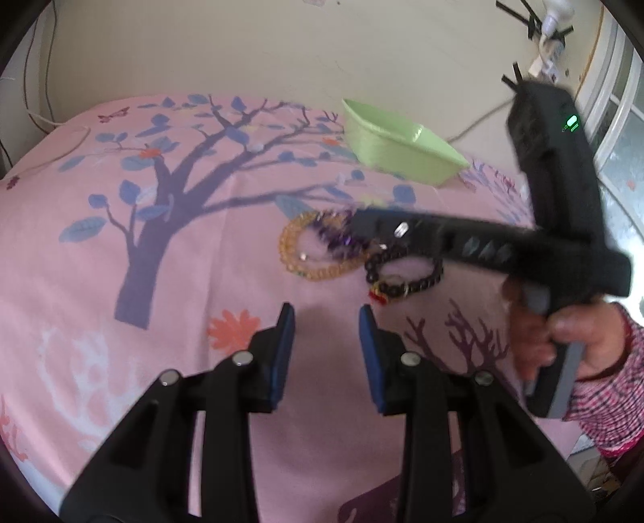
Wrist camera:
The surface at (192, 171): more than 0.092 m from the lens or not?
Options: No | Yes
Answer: Yes
